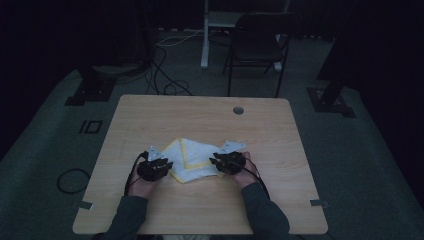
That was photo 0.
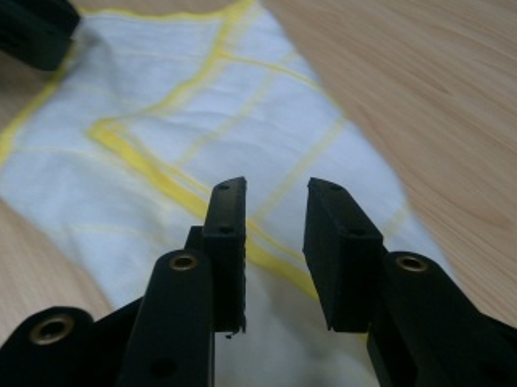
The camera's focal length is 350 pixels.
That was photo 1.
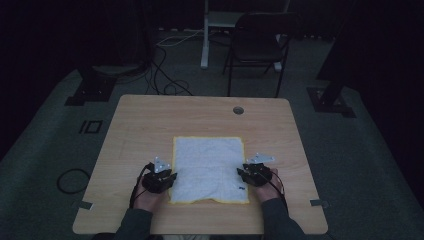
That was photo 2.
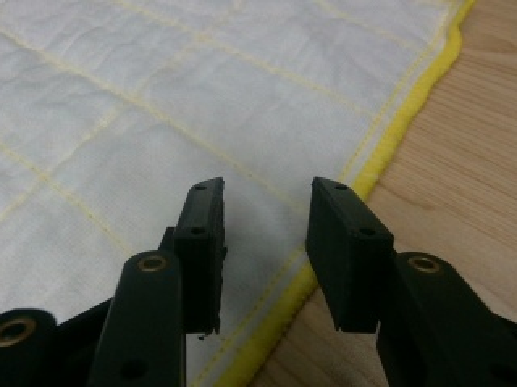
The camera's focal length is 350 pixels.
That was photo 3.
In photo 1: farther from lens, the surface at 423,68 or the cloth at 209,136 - The surface at 423,68.
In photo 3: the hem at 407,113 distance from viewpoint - 14.0 centimeters.
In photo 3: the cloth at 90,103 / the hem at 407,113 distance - 12.6 centimeters.
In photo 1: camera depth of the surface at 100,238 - 15.2 centimeters.
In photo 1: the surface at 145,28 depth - 24.2 centimeters.
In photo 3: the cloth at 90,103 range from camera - 13.8 centimeters.
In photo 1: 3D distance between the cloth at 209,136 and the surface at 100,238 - 7.7 centimeters.
